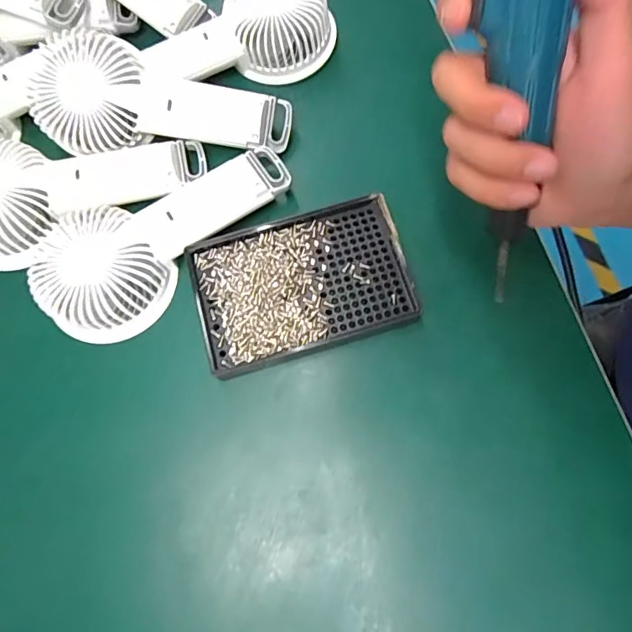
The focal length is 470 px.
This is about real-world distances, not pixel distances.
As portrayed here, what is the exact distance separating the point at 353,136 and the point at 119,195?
17.8cm

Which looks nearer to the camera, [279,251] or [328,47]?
[279,251]

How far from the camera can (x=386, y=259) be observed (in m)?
0.313

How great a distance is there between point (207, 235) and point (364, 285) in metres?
0.111

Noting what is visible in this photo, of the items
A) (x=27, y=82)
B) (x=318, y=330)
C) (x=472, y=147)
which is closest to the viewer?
(x=472, y=147)

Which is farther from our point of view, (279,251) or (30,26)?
(30,26)

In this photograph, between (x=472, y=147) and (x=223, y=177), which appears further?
(x=223, y=177)

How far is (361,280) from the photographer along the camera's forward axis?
310mm

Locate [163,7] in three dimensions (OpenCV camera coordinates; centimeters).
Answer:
(-12.1, -24.4, 34.9)

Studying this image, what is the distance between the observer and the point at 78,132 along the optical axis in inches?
12.30

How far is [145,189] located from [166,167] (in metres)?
0.022

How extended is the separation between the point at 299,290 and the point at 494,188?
5.40 inches

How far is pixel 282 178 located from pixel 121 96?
122 mm

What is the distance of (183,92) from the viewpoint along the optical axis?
318 millimetres

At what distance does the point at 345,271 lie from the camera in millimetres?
312

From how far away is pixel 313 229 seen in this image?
1.045 feet

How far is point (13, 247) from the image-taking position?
31.6 centimetres

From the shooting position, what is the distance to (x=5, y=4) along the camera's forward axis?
0.330 m

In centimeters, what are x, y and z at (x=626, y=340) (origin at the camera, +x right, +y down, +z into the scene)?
(26.1, 1.8, 39.8)

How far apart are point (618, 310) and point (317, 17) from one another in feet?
1.215

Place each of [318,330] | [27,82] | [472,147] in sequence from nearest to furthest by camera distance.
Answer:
[472,147], [318,330], [27,82]

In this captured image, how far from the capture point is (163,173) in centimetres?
32.2

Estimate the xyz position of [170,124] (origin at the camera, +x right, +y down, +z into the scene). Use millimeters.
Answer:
(-104, -138, 324)
